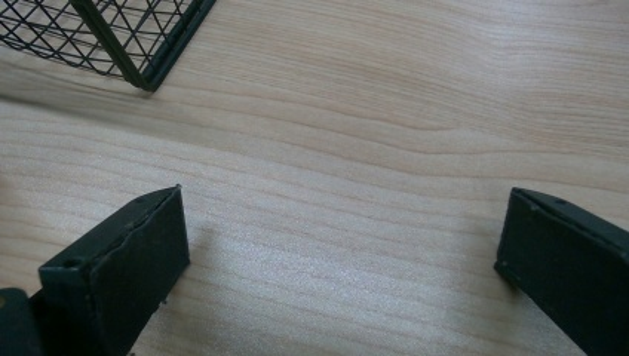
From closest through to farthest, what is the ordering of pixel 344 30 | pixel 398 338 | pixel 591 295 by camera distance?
pixel 591 295 < pixel 398 338 < pixel 344 30

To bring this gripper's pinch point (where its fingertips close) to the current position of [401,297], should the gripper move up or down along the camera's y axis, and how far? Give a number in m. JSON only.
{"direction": "down", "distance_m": 0.025}

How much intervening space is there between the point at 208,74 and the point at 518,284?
12.6 cm

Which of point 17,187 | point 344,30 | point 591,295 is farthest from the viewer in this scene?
point 344,30

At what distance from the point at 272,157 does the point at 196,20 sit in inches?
3.05

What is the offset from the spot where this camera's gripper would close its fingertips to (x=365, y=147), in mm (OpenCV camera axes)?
(9, -19, 0)

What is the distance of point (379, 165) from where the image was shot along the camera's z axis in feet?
0.36

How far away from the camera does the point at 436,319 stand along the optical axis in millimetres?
88

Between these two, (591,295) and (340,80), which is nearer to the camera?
(591,295)

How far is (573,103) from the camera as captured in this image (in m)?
0.12

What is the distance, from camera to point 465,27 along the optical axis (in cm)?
14.0

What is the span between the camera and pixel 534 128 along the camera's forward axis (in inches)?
4.59

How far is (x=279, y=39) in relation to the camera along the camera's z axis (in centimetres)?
13.7

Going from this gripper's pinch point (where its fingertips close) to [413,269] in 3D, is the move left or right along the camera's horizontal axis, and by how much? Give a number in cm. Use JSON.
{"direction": "right", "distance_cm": 2.0}

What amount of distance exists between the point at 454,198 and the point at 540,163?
0.04 metres

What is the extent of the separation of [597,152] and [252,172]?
12.0cm

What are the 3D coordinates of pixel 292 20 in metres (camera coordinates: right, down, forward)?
(-0.009, -0.070, 0.142)

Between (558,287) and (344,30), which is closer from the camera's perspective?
(558,287)

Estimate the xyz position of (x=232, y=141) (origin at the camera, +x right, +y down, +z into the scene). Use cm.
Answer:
(-2.9, -1.3, 11.4)

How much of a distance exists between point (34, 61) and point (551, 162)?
0.20m

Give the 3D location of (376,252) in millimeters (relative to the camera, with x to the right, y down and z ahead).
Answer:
(19, 22, 96)

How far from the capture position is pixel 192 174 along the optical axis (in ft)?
0.35

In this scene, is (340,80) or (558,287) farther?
(340,80)

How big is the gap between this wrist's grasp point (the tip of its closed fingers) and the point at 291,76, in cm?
5.4

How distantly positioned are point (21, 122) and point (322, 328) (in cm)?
13.0

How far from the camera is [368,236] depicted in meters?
0.10

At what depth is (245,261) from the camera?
0.10 m
